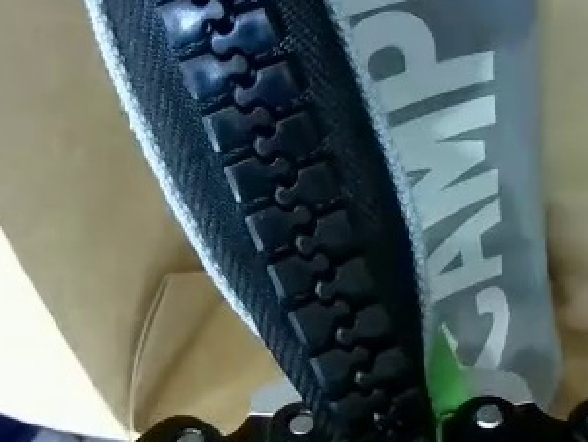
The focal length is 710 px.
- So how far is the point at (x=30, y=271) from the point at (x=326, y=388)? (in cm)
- Around 10.7 centimeters.
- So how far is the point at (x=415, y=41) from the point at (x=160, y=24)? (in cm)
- Around 7.1 centimeters.
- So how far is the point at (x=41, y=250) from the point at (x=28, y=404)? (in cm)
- Around 9.3 centimeters.
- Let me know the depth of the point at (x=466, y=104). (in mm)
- Around 141 millimeters.
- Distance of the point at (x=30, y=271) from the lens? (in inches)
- Around 6.8 inches.
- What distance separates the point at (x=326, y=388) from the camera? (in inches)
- Around 3.6 inches.
